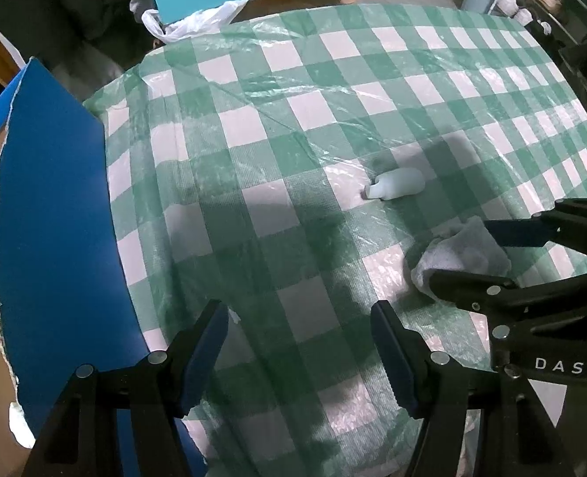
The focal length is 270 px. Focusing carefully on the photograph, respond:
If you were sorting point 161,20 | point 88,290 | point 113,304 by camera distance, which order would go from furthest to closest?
point 161,20, point 113,304, point 88,290

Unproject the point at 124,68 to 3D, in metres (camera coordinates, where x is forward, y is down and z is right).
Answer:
(0.522, -0.465, -0.469)

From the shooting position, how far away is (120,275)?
0.521ft

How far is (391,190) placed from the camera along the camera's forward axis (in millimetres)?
172

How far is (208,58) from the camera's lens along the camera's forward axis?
0.635 feet

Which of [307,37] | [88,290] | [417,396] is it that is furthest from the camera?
[307,37]

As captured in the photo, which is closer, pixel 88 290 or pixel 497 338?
pixel 497 338

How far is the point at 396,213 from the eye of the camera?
0.180 metres

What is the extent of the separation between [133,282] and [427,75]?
1.029 ft

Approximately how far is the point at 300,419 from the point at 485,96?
1.122 feet

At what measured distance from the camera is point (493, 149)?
7.67 inches

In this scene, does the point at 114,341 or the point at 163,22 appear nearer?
the point at 114,341

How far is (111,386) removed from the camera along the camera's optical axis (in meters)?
0.063

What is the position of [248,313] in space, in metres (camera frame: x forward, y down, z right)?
(0.154, 0.044, -0.027)

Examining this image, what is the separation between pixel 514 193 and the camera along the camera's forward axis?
0.605 feet

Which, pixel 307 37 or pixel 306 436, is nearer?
pixel 306 436

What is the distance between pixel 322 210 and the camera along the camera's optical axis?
17.7 cm

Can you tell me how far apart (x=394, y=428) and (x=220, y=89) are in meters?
0.283

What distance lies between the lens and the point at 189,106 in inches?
7.18

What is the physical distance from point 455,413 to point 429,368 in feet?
0.068

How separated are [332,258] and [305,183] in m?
0.055

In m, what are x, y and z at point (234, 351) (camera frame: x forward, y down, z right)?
(0.146, 0.066, -0.035)
